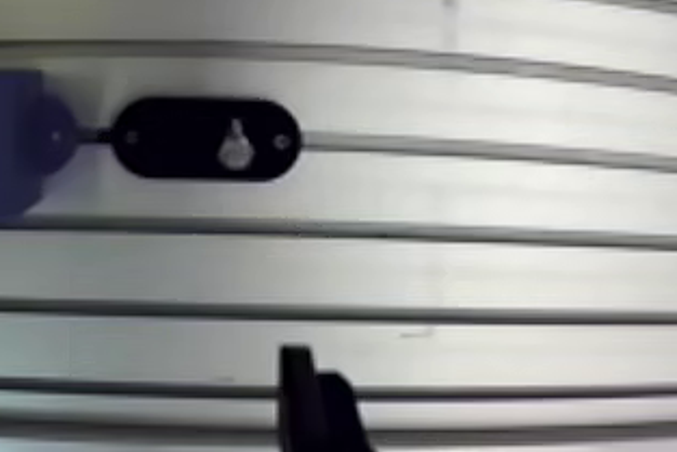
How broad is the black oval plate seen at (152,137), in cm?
About 4.3 cm
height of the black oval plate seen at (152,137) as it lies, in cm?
About 2.3 cm
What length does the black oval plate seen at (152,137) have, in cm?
About 10.5 cm
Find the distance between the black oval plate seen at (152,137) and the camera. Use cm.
About 45.2 cm
